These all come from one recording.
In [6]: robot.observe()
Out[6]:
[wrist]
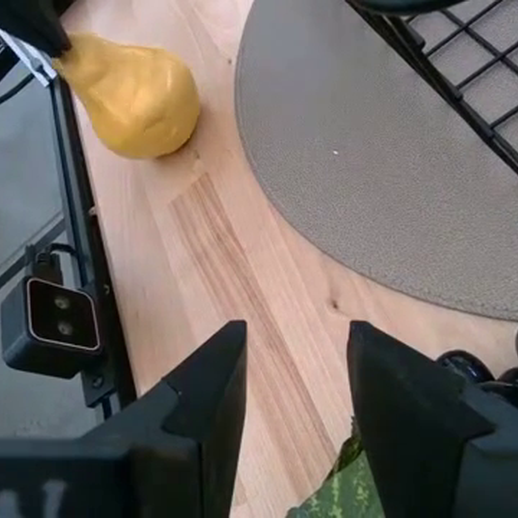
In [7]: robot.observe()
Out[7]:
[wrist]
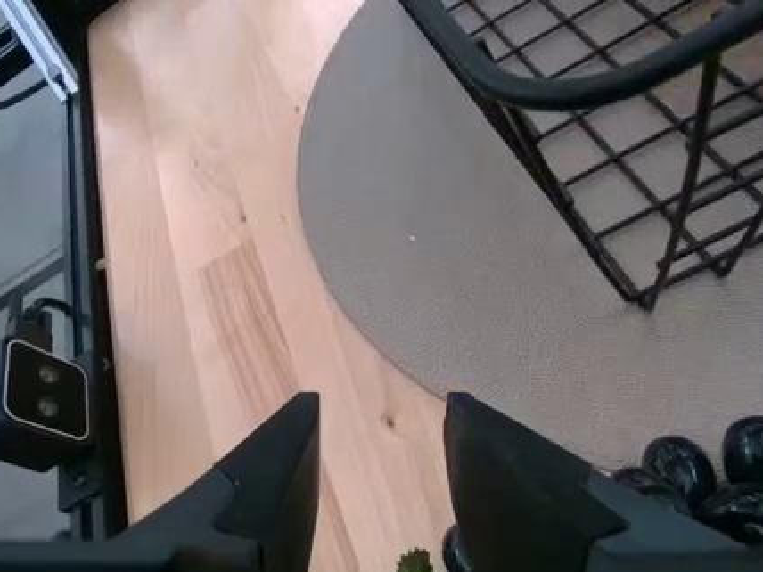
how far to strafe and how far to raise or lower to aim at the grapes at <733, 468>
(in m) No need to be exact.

It needs 0.08 m right and 0.02 m down.

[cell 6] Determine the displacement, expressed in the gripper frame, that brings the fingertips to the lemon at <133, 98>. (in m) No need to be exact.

0.08 m left, 0.05 m up and 0.19 m forward in the gripper frame.

